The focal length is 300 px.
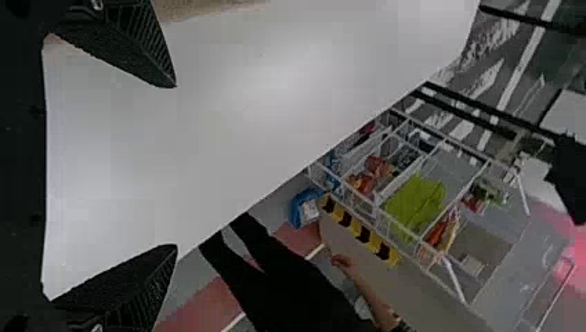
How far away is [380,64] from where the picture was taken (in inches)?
25.30

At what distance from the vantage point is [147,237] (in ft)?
1.53

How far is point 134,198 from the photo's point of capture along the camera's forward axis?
0.41 metres

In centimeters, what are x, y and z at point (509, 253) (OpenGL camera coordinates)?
(116.7, -49.1, -163.9)

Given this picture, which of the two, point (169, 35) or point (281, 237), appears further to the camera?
point (281, 237)

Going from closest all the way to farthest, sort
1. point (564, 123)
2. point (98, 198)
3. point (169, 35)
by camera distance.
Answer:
1. point (169, 35)
2. point (98, 198)
3. point (564, 123)

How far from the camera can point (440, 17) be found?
2.302ft

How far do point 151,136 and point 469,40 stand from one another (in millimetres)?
3357

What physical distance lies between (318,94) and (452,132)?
13.677 feet

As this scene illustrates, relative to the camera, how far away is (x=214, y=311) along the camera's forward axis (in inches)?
97.16

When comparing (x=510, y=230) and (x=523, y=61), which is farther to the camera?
(x=523, y=61)

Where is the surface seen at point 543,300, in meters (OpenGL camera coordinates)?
(1.440, -0.796, -1.741)

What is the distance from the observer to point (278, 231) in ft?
8.35

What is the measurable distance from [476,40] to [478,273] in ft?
7.56

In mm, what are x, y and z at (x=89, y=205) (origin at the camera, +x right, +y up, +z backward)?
(-264, -51, -376)

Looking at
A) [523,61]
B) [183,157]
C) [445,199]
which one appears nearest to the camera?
[183,157]

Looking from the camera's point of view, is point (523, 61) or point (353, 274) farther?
point (523, 61)

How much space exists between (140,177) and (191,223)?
14.4 cm

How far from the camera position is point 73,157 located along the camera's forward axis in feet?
1.10

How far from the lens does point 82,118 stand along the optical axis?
32.0cm

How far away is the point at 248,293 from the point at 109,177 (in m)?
0.98

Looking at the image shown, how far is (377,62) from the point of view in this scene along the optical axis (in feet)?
2.08

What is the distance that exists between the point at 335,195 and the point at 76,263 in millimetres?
1709
